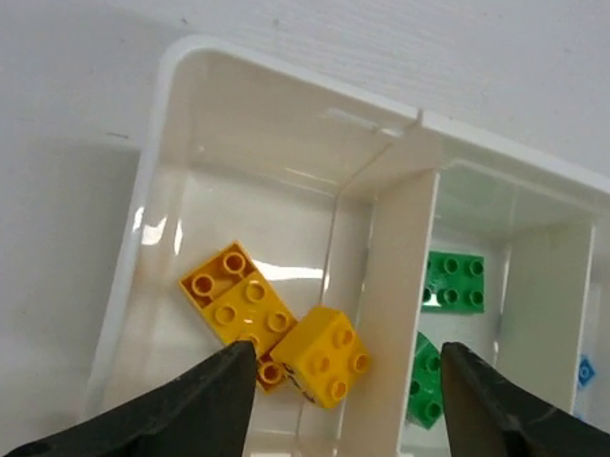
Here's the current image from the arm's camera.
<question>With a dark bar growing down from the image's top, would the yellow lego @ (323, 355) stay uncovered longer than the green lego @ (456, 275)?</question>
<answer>Yes.</answer>
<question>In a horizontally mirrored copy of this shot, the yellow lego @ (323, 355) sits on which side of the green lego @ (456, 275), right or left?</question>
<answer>Right.</answer>
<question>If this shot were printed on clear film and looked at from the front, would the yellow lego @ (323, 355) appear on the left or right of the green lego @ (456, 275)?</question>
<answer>Left.</answer>
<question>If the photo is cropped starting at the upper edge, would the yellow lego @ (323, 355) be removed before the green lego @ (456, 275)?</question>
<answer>No.</answer>
